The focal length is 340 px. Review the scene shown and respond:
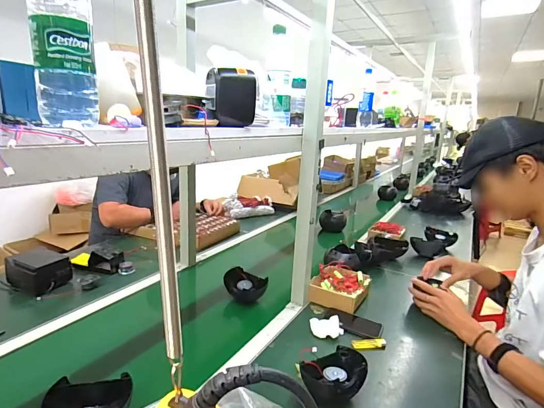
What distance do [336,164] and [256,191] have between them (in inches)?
41.69

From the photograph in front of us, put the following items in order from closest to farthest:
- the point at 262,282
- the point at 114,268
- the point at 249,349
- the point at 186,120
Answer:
the point at 186,120 < the point at 249,349 < the point at 262,282 < the point at 114,268

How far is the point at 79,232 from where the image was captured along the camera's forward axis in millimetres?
2138

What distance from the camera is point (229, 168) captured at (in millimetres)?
2152

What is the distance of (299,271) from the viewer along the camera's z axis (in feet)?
3.102

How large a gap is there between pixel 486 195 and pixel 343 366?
1.815 feet

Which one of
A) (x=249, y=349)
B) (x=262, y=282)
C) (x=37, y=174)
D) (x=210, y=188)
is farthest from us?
(x=210, y=188)

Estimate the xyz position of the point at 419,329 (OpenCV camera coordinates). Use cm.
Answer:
(39.1, 33.4, 91.1)

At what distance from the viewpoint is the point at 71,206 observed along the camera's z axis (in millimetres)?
2112

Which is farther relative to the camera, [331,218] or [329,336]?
[331,218]

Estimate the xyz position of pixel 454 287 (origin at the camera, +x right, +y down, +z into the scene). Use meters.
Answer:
(0.605, 0.276, 1.137)

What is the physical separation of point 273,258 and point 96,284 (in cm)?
62.2

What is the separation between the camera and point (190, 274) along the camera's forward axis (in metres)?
1.187

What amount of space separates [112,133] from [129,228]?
44.33 inches

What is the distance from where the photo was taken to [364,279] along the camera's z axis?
1.021 metres

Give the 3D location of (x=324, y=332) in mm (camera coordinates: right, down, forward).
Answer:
(126, 315, 830)

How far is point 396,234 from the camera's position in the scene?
149.1 centimetres

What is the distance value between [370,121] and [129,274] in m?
1.086

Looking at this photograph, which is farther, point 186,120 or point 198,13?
point 198,13

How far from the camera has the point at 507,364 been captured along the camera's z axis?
0.756 metres

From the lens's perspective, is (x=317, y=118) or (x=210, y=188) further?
(x=210, y=188)

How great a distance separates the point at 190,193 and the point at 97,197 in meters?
0.556

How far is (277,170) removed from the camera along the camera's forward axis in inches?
79.74
